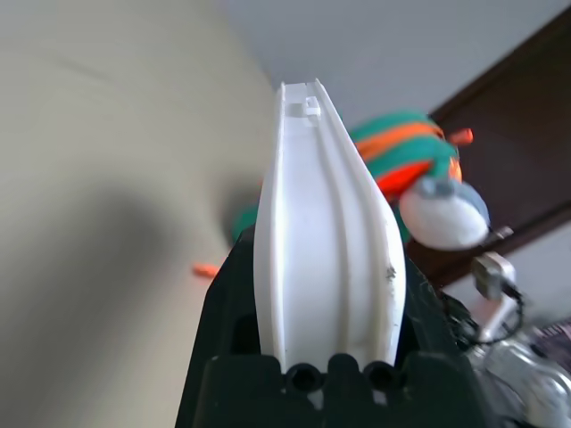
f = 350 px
The 3D distance between pixel column 240, row 259 and the pencil case at column 407, row 150 comes to 11.5 in.
Between the pencil case at column 407, row 150 and pixel column 238, row 408, the one closer to the camera is pixel column 238, row 408.
The depth of pixel column 388, row 317 is 2.9 in.
In camera coordinates, pixel column 373, row 228 has a depth of 3.2 in.
As far as I can tell, pixel column 240, row 259 is 3.7 in from the camera.
The actual distance between pixel column 342, row 275 and pixel column 359, row 317 is close to 0.4 in.
Pixel column 359, row 317 is at a depth of 2.9 in.
Pixel column 342, row 275 appears at a camera distance of 3.0 in.
